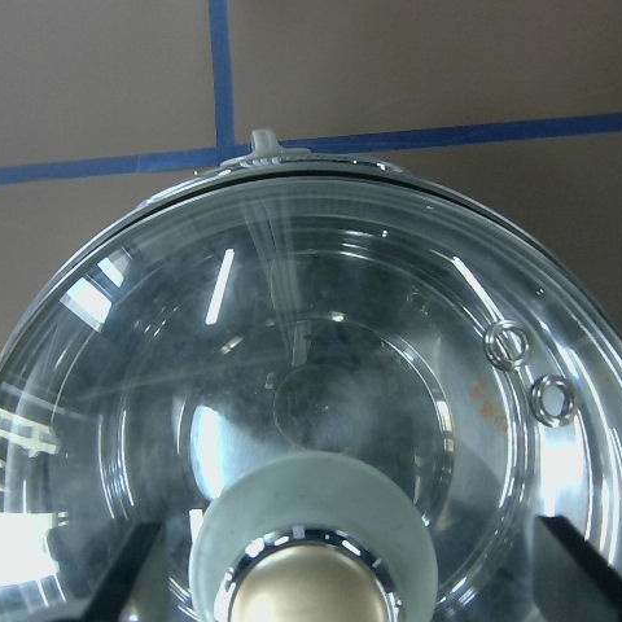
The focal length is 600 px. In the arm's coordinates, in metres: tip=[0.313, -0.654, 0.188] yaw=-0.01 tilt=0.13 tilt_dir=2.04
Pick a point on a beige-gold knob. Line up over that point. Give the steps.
Beige-gold knob: at (312, 582)
Where the gripper would land: (345, 532)
Offset right in the image: about -0.008 m
Offset up in the image: about -0.005 m
Image right, in the arm's axes = (cos(yaw), sin(yaw)) = (cos(-0.01), sin(-0.01)) = (1.000, -0.010)
Image up, in the arm's axes = (-sin(yaw), cos(yaw)) = (0.010, 1.000)
Move = offset right * image right + offset up * image up = -0.008 * (1.000, -0.010) + (-0.005) * (0.010, 1.000) = (-0.008, -0.005) m
Goal = tip + move = (0.313, -0.654) + (-0.008, -0.005) = (0.305, -0.659) m
Length of the move = sqrt((-0.008)^2 + (-0.005)^2) = 0.009 m
Lined up before moving (within 0.02 m)? 0.009 < 0.02, so yes
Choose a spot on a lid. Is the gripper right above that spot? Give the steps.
Lid: at (200, 353)
Where the gripper would land: (345, 532)
Offset right in the image: about -0.051 m
Offset up in the image: about 0.045 m
Image right, in the arm's axes = (cos(yaw), sin(yaw)) = (cos(-0.01), sin(-0.01)) = (1.000, -0.010)
Image up, in the arm's axes = (-sin(yaw), cos(yaw)) = (0.010, 1.000)
Move = offset right * image right + offset up * image up = -0.051 * (1.000, -0.010) + 0.045 * (0.010, 1.000) = (-0.051, 0.046) m
Goal = tip + move = (0.313, -0.654) + (-0.051, 0.046) = (0.262, -0.608) m
Length of the move = sqrt((-0.051)^2 + 0.046^2) = 0.069 m
Lined up (within 0.02 m)? 0.069 >= 0.02, so no
